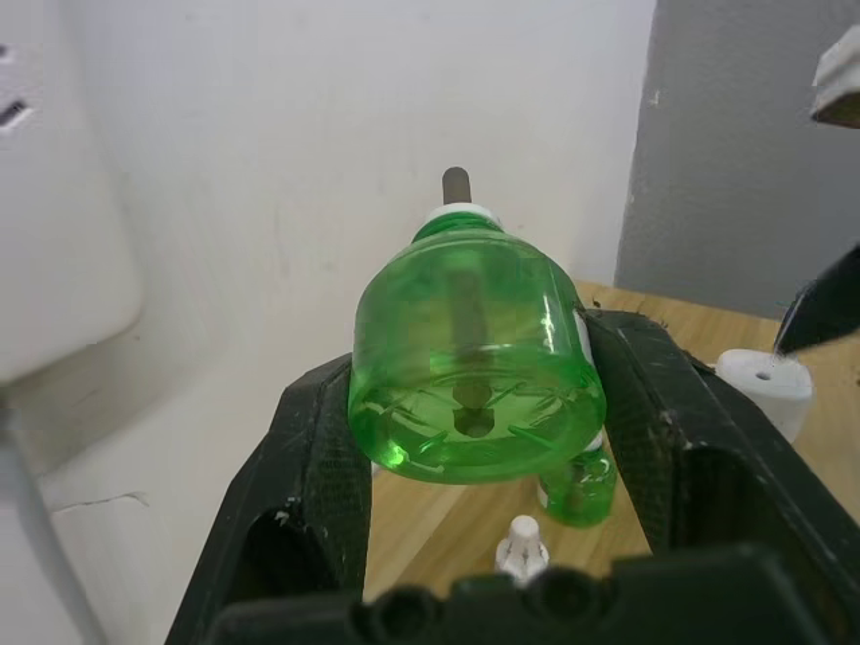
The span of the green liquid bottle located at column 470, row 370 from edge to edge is 0.042m.
